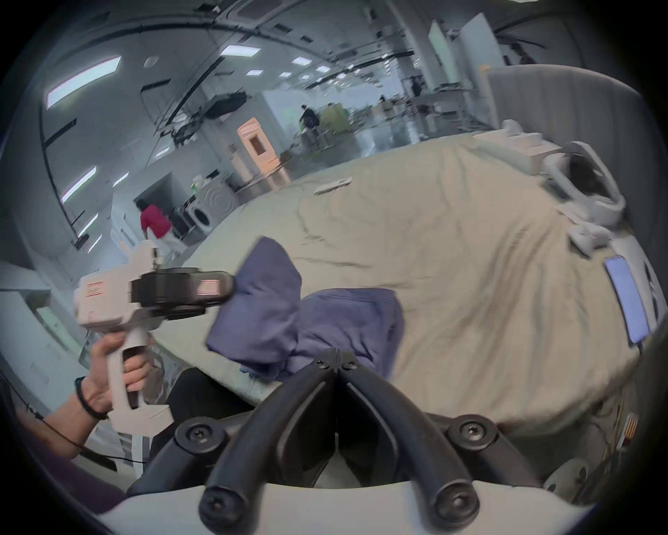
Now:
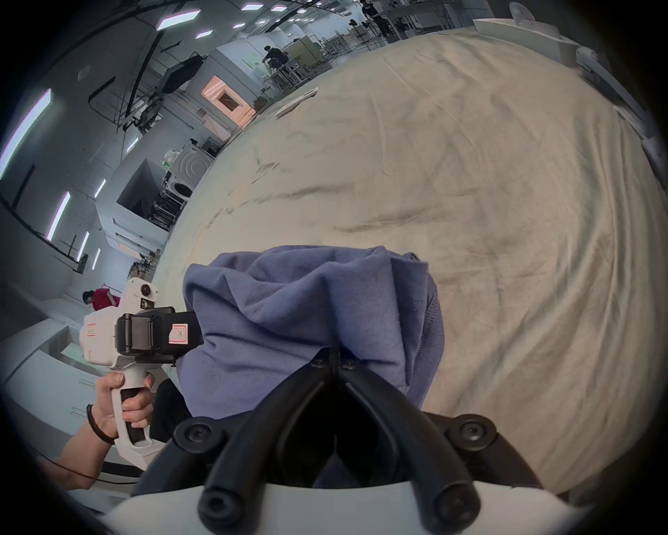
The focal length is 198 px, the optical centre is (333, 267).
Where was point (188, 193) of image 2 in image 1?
[205, 222]
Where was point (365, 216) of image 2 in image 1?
[377, 283]
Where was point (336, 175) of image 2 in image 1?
[364, 259]
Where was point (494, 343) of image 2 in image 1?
[425, 332]
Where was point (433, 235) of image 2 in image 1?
[405, 294]
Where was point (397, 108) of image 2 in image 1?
[402, 223]
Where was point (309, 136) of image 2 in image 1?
[346, 225]
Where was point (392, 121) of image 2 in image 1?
[398, 232]
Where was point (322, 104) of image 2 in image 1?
[355, 199]
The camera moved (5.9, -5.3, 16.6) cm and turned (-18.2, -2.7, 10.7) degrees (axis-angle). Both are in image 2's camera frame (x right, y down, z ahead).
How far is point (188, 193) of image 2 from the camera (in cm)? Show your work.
Match in image 1: (205, 222)
Lens distortion: too large to triangulate
Estimated depth ≈ 224.3 cm
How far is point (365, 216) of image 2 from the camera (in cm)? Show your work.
Match in image 1: (377, 283)
Lens distortion: small
Without the rotation = (377, 283) rotated by (18.2, 2.7, -10.7) degrees = (385, 209)
Shift in x = 385 − 365 = 20 px
Pixels from centre = 385 − 333 = 52 px
Depth = (focal length × move right − pixels from centre × move ahead) ÷ shift = (198 × 5.9 − 52 × 16.6) ÷ 20 = (1168.2 − 863.2) ÷ 20 = 305 ÷ 20 = 15.2 cm
